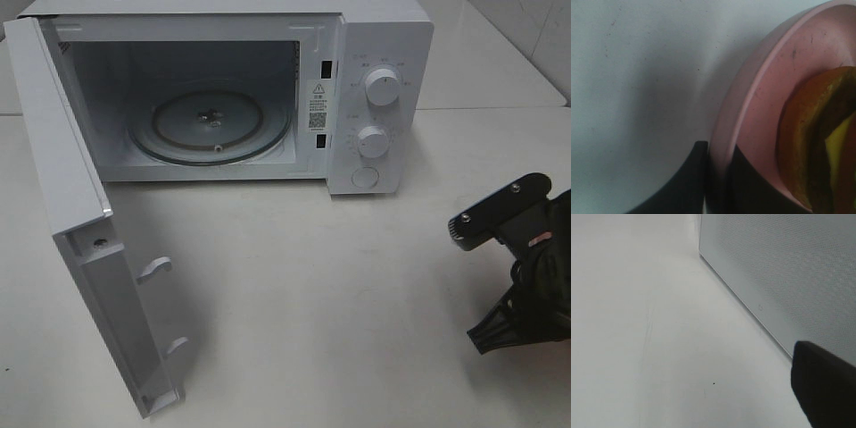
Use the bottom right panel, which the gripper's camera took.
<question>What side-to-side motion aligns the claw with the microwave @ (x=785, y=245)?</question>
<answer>0.124 m right</answer>
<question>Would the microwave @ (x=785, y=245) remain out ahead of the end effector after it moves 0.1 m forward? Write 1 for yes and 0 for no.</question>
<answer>1</answer>
